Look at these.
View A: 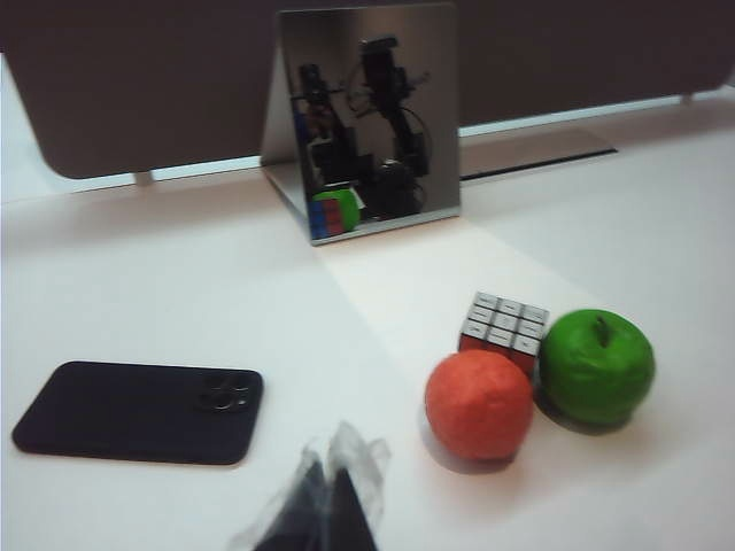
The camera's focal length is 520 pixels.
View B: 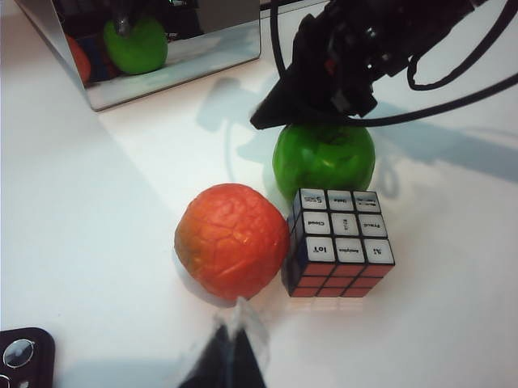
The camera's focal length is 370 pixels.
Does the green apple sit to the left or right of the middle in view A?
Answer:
Right.
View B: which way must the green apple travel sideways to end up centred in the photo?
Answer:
Right.
